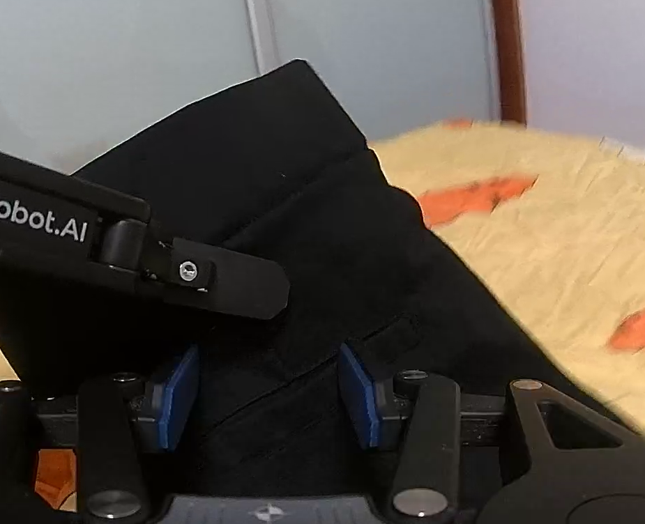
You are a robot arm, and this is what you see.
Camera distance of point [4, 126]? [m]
I'd estimate 0.622 m.
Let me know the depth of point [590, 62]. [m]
Looks like 1.167 m.
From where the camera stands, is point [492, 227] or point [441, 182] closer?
Going with point [492, 227].
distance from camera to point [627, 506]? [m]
Roughly 0.054 m from the viewpoint.
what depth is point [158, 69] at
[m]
It's roughly 0.748 m from the lens.
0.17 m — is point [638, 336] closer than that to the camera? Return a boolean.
false
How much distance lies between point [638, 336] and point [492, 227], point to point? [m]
roughly 0.174 m
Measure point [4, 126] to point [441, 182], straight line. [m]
About 0.585 m, straight-line.
